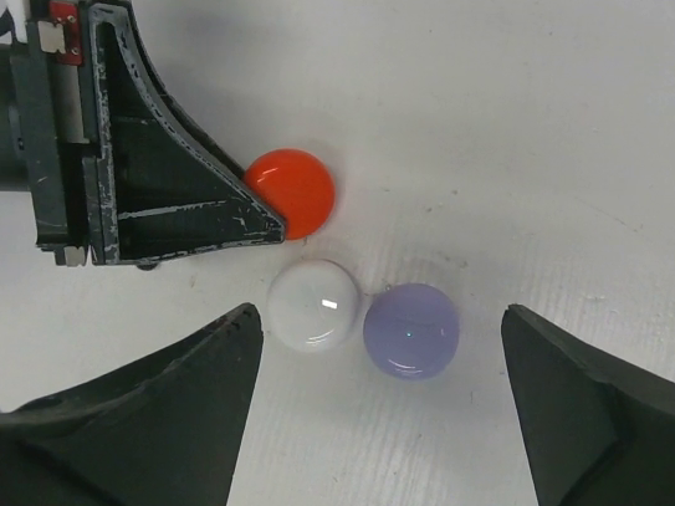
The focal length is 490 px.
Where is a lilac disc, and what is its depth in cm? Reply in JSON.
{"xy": [412, 326], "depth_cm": 24.0}
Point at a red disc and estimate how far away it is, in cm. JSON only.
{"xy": [290, 179], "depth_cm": 24.2}
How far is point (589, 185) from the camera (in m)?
0.253
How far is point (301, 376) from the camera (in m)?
0.267
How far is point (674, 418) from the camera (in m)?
0.065
